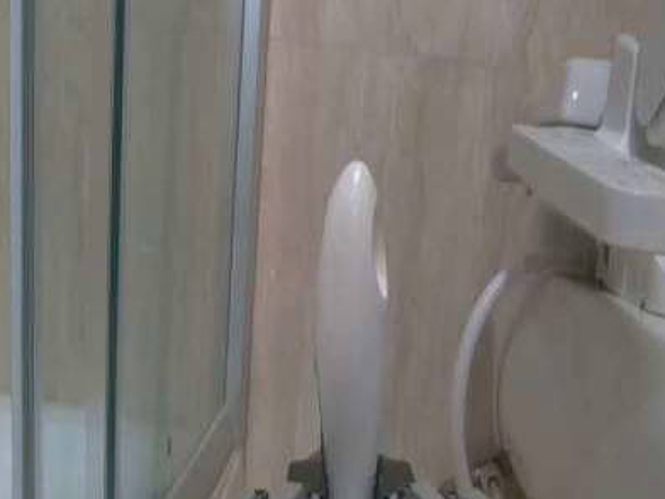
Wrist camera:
1. depth from camera for the spot at pixel (x=2, y=314)
Reply in plain English.
From the lens, the spot at pixel (x=2, y=314) is about 86 cm away.
2. depth from camera for the spot at pixel (x=613, y=194)
Reply in plain English.
From the lens, the spot at pixel (x=613, y=194) is about 30 cm away.
3. depth from camera for the spot at pixel (x=504, y=348)
Reply in plain English.
From the lens, the spot at pixel (x=504, y=348) is about 66 cm away.
4. depth from camera for the spot at pixel (x=458, y=282)
Reply in plain English.
From the lens, the spot at pixel (x=458, y=282) is about 80 cm away.
5. depth from camera for the spot at pixel (x=33, y=459)
Reply in plain English.
From the lens, the spot at pixel (x=33, y=459) is about 41 cm away.
6. depth from camera for the spot at pixel (x=582, y=255)
Reply in plain English.
From the lens, the spot at pixel (x=582, y=255) is about 55 cm away.
